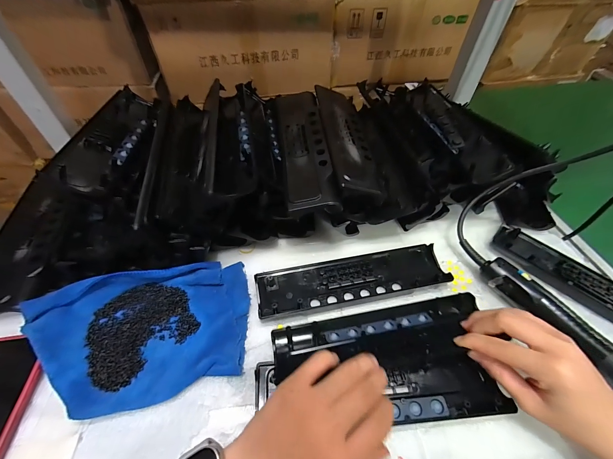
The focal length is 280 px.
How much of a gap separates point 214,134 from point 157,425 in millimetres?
315

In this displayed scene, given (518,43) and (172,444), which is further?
(518,43)

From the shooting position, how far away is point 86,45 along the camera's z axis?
892 millimetres

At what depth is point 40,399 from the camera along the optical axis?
0.278 meters

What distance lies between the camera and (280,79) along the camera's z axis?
942 mm

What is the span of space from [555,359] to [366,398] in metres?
0.158

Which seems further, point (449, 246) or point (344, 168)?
point (449, 246)

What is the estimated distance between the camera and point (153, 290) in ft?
1.145

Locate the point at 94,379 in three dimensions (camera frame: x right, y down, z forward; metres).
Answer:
(-0.214, 0.151, 0.278)

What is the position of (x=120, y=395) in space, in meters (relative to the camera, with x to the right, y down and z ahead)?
(-0.186, 0.166, 0.275)

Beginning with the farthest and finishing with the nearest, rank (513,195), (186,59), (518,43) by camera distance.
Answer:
(518,43), (186,59), (513,195)

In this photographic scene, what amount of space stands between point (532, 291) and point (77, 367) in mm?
510

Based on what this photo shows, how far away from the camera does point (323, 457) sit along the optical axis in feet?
0.584

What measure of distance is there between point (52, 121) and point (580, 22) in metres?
1.653

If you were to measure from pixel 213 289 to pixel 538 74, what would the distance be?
153.9 cm

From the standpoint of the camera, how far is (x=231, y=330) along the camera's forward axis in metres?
0.317

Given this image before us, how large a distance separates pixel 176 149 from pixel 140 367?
0.903 ft

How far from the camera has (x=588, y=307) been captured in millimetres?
348

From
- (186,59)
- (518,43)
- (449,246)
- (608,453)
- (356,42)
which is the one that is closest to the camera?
(608,453)

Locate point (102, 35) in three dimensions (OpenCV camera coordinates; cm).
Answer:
(-66.5, -63.5, 90.0)

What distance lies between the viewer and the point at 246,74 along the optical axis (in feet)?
2.990

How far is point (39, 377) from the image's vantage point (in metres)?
0.284

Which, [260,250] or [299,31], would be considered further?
[299,31]
